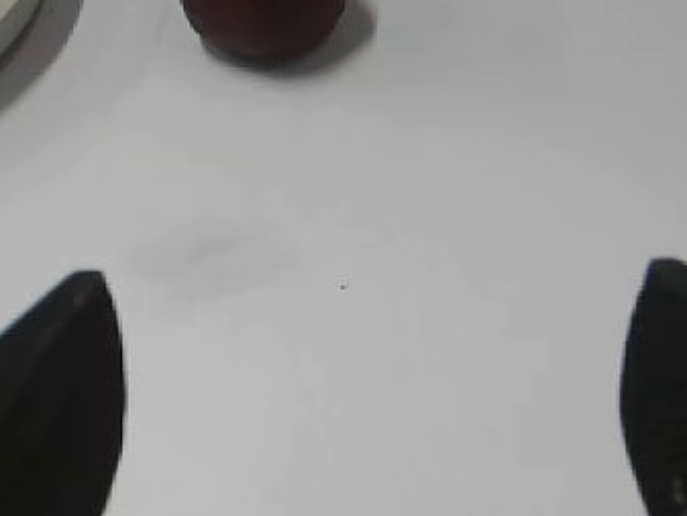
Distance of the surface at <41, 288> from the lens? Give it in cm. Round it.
37 cm
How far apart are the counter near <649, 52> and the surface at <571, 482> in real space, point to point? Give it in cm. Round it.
18 cm
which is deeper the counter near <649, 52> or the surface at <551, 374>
the counter near <649, 52>
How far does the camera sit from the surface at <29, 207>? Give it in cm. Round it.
39 cm
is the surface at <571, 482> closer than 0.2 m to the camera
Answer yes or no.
no
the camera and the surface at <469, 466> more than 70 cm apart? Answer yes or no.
no
